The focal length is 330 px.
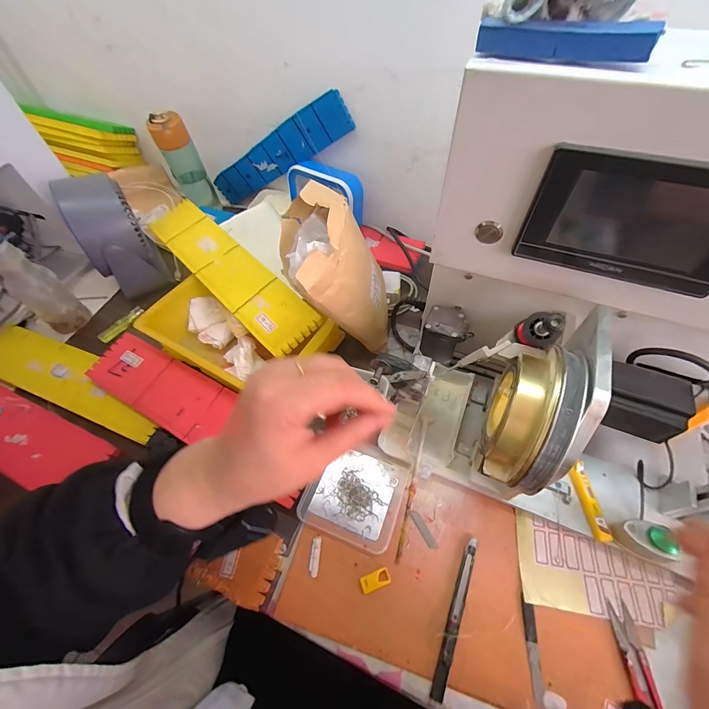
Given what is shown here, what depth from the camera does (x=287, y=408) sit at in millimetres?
183

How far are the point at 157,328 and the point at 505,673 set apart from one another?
57.2cm

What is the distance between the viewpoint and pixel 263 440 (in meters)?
0.187

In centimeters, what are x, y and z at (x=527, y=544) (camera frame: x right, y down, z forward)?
(18.3, 20.1, 34.8)

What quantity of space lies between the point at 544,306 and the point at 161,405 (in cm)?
47.9

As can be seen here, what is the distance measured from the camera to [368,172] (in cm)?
56.1

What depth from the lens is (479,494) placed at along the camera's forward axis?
38.2 centimetres

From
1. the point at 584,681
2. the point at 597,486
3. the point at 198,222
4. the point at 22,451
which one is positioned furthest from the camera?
the point at 198,222

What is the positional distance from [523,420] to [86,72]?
1181mm

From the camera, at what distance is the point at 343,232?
32.4cm

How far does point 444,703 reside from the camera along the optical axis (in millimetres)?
287

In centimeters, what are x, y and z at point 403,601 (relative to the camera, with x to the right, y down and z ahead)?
(4.9, 24.7, 33.1)

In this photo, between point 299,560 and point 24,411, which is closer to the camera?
point 299,560

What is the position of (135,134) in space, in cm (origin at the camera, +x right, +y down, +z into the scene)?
(-46.6, -46.9, 70.2)

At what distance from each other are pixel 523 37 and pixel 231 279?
413mm

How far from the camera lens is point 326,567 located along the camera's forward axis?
1.127 feet

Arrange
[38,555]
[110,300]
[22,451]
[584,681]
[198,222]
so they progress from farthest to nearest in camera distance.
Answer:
[110,300]
[198,222]
[22,451]
[584,681]
[38,555]

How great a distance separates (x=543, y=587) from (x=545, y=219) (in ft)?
1.130

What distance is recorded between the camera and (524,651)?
30.3 centimetres

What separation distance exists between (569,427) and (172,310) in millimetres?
517

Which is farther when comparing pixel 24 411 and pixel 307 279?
pixel 24 411

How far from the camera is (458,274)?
14.61 inches
